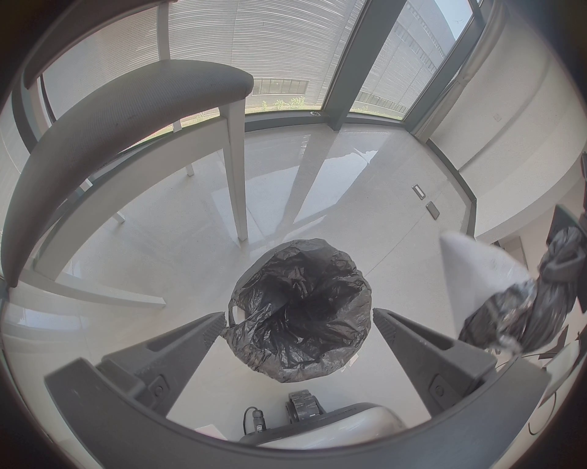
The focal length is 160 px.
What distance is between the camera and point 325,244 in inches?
11.35

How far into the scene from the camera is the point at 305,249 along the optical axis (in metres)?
0.270

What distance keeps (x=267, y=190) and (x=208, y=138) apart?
1.478ft

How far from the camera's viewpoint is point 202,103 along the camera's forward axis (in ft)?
0.349

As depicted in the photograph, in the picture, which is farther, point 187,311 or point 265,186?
point 265,186

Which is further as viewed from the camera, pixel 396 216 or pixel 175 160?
pixel 396 216

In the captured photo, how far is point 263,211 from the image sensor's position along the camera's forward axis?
1.856 ft

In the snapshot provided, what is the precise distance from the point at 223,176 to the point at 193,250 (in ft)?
1.048

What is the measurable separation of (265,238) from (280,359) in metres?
0.380

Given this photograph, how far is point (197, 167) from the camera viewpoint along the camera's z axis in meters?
0.575

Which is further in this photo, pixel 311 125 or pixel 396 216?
pixel 311 125

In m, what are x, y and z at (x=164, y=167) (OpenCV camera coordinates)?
(-0.148, -0.077, 0.140)

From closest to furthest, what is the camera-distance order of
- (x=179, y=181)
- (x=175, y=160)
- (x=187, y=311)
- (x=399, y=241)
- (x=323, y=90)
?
(x=175, y=160) → (x=187, y=311) → (x=179, y=181) → (x=399, y=241) → (x=323, y=90)

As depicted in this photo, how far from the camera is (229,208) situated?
539 mm

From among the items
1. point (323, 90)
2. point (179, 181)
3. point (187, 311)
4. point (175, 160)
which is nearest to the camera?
point (175, 160)

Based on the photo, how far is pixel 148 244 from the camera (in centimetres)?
40.8

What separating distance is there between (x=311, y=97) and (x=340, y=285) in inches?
43.67

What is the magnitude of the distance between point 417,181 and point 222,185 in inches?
52.34

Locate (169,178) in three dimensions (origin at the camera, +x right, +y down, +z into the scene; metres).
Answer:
(-0.507, -0.230, 0.522)

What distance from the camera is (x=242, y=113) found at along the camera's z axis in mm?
161

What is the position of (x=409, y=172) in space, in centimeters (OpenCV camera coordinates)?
(90.4, -48.8, 101.5)

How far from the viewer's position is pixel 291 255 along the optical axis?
0.267 m

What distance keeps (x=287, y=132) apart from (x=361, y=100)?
792mm
